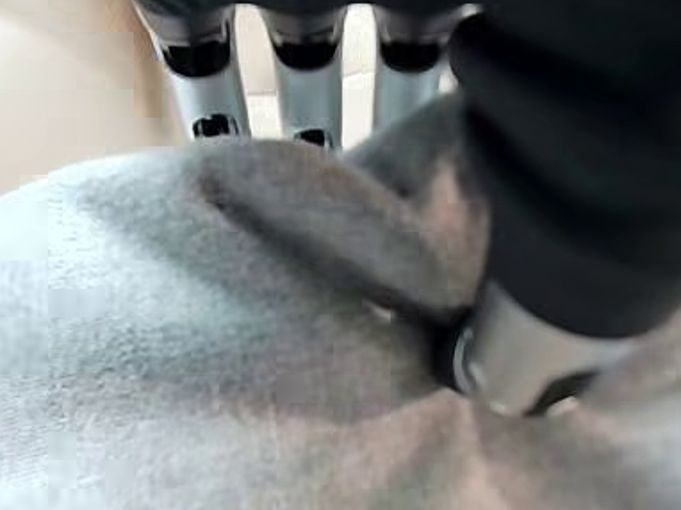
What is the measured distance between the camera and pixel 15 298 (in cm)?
9.5

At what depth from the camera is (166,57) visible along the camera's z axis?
0.119 meters

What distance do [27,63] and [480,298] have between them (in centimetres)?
47.8

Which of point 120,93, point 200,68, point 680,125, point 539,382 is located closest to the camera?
point 680,125

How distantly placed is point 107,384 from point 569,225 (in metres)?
0.073

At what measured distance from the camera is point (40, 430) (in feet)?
0.302

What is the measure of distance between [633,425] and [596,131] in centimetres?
7.9

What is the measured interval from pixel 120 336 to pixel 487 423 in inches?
2.70

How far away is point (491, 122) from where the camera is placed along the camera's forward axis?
2.56 inches

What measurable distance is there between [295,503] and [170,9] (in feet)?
0.272

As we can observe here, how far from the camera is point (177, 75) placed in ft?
0.410

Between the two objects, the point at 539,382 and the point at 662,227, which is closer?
the point at 662,227

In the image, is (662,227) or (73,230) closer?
(662,227)

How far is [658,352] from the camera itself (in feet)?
0.353

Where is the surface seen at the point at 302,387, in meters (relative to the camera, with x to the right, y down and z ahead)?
(-0.006, 0.023, 0.098)

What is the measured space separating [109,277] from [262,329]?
0.025 m

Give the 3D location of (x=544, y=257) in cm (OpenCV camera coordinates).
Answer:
(2.6, 0.0, 6.9)

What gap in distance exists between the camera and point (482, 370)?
94mm

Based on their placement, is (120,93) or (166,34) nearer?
(166,34)

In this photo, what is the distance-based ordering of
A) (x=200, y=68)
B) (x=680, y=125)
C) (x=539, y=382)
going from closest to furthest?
(x=680, y=125)
(x=539, y=382)
(x=200, y=68)

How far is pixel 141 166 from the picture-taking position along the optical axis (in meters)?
0.097

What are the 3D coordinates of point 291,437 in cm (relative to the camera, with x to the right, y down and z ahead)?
(-0.8, 3.1, 9.7)

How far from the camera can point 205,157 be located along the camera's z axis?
95 mm
